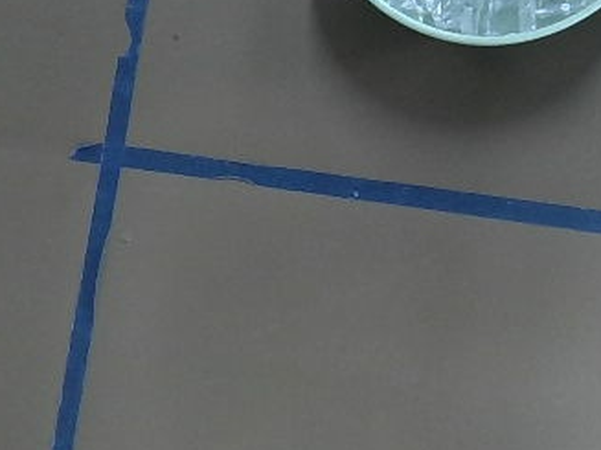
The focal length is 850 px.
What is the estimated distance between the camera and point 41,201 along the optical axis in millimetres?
406

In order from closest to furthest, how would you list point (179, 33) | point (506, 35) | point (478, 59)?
point (506, 35) → point (478, 59) → point (179, 33)

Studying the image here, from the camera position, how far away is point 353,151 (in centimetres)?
37.8

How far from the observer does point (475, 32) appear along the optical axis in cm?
33.3

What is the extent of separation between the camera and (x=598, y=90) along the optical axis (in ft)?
1.172

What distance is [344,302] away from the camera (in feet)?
1.241

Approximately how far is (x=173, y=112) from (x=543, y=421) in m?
0.214

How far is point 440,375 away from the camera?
370 millimetres

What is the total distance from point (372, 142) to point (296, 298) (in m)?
0.077

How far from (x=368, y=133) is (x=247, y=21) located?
0.076 m

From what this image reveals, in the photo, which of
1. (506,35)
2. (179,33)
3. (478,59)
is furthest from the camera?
(179,33)

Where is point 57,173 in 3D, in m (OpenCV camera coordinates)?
(-0.111, -0.024, 0.404)

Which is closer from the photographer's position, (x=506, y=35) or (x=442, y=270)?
(x=506, y=35)

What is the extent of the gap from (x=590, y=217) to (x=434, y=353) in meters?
0.090

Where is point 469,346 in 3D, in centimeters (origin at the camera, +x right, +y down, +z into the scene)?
(7.3, 5.3, 36.8)

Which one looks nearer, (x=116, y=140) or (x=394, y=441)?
(x=394, y=441)

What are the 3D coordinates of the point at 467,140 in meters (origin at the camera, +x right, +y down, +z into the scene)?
(0.074, -0.037, 0.368)

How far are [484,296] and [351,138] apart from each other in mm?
91

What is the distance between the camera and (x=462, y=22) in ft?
1.097

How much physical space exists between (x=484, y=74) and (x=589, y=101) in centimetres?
4.7

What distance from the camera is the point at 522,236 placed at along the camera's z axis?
0.364m

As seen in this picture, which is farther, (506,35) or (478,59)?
(478,59)

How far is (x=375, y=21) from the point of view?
377 millimetres
